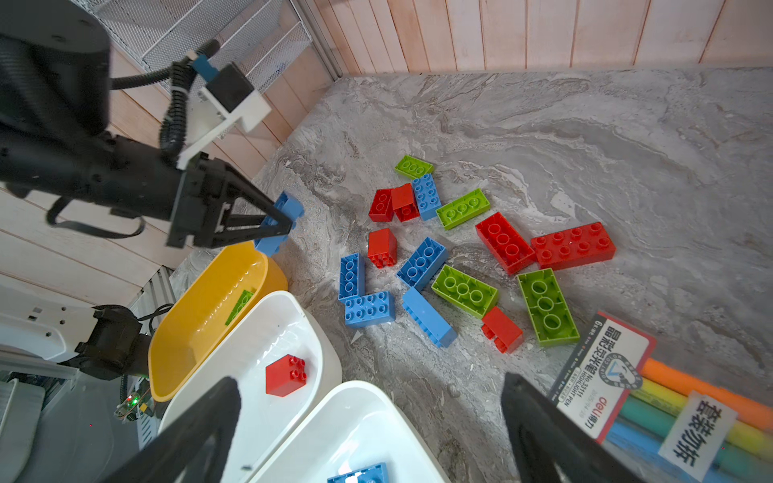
Please estimate the fingertips' distance from the long green brick at (x=551, y=320). Use centimeters. Number only.
=> 23.8
For the fingers to point straight at the white label at (x=680, y=448), how much horizontal and vertical travel is needed in centimeters? Number only. Positive means left and up.
=> [-21.2, -11.4]
How far does the hand need to go straight ahead to be even with the white label at (x=680, y=448) in centimeters? Number only.
=> 3.9
